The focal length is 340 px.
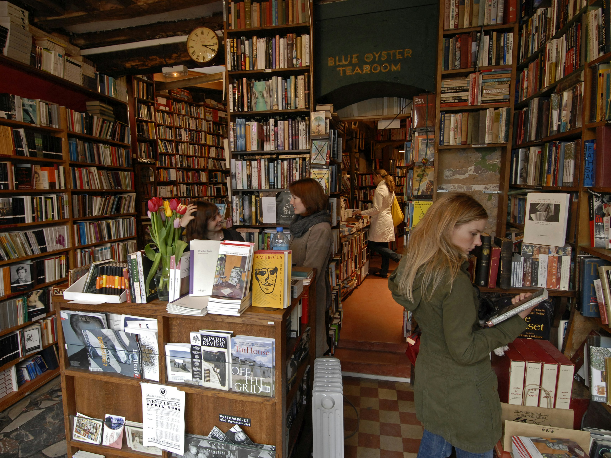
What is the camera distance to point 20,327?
2723 mm

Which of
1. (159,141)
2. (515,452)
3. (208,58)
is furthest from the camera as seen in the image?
(159,141)

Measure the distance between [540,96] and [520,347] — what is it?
1.75 m

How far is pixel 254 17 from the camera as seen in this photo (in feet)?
10.2

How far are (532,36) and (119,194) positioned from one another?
4.43 m

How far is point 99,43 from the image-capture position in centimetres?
387

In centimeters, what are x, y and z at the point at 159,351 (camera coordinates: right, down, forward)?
(-65, 55, 148)

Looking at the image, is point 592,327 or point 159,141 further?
point 159,141

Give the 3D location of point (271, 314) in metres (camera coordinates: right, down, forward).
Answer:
(-0.14, 0.35, 1.37)

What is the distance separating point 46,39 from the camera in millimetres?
3104

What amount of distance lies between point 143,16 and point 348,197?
3.73m

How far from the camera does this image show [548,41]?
7.62 ft

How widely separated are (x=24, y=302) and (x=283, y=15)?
3359 mm

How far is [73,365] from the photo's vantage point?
5.28 feet

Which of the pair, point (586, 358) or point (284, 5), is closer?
point (586, 358)

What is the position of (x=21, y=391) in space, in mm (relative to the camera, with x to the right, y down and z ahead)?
(-2311, 1327, 2665)

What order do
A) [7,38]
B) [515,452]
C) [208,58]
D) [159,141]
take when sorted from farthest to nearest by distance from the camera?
1. [159,141]
2. [208,58]
3. [7,38]
4. [515,452]

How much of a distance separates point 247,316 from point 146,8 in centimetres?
347

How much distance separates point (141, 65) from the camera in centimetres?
405

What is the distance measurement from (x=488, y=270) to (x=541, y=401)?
80cm

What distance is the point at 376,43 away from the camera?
3.12m

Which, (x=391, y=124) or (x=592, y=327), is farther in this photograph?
(x=391, y=124)

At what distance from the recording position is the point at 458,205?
1.36 meters
